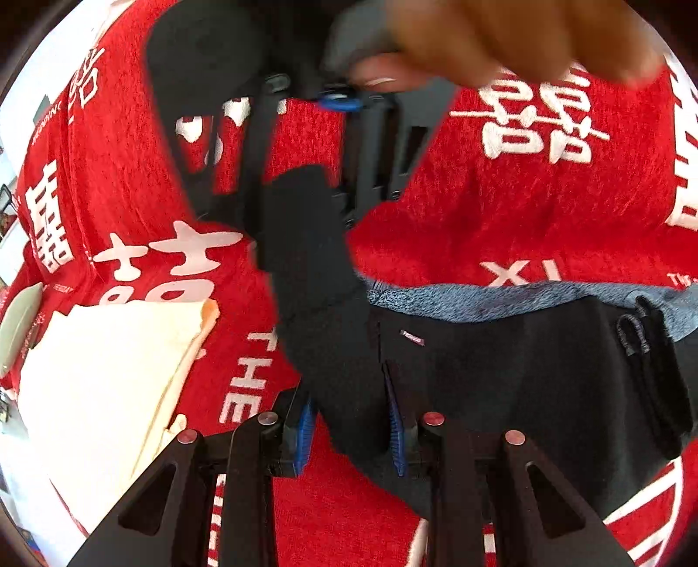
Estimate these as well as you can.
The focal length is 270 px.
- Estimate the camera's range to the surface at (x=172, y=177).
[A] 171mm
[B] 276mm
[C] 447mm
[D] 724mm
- B
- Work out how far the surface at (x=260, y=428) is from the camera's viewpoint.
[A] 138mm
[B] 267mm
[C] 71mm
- C
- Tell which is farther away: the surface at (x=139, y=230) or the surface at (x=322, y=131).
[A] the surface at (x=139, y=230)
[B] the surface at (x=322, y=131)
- A
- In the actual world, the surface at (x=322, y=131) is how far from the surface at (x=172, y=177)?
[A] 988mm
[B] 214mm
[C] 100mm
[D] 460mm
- B
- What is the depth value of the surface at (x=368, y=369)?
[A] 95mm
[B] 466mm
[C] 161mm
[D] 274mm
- A
